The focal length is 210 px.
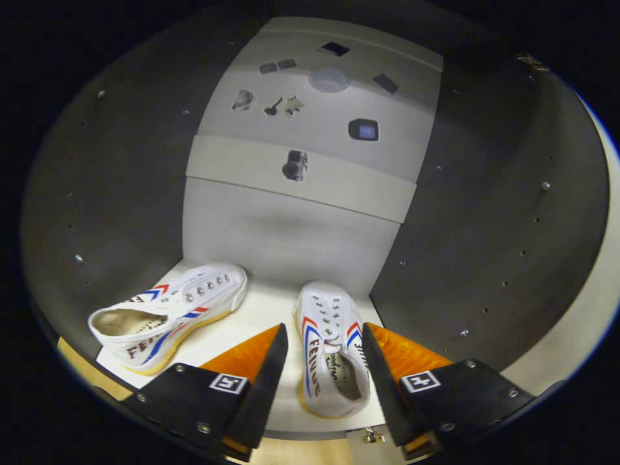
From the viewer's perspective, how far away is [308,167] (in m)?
0.282

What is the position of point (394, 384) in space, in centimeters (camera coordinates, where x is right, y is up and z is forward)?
(3.5, -7.6, 6.3)

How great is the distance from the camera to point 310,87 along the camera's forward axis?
0.241 m

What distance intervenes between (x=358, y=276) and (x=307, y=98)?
333mm

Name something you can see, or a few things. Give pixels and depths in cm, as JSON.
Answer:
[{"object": "pale shelf", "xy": [252, 177], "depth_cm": 28.4}, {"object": "pale wooden cabinet floor", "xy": [243, 323], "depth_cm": 22.6}]

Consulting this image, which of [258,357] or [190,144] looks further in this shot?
[190,144]

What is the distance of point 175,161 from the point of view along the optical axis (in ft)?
0.768

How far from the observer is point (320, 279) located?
1.125 feet

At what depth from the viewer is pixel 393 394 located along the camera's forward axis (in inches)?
2.30

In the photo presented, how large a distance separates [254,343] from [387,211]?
269mm

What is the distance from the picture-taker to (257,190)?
0.292m

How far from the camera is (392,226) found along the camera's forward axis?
0.311 metres

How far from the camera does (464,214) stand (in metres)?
0.180

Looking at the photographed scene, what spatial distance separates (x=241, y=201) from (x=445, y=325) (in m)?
0.315

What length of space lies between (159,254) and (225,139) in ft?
0.692

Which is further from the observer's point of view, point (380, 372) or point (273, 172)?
point (273, 172)

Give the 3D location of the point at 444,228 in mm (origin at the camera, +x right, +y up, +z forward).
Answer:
(154, 7, 210)

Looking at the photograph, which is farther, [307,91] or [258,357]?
[307,91]
